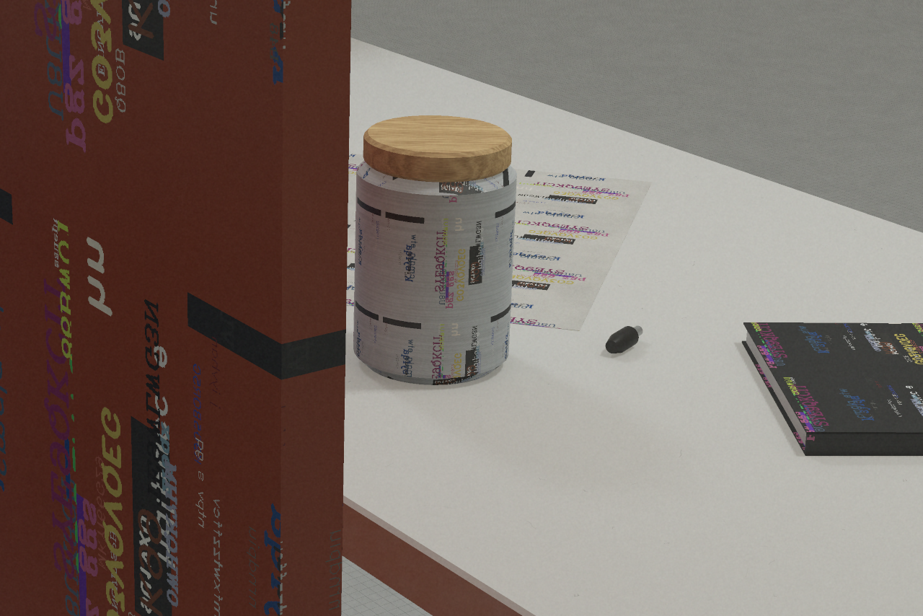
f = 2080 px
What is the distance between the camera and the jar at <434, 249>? 1022 mm
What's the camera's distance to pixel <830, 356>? 1078 mm
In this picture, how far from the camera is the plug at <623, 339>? 1099 mm
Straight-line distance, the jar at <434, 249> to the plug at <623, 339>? 133 mm
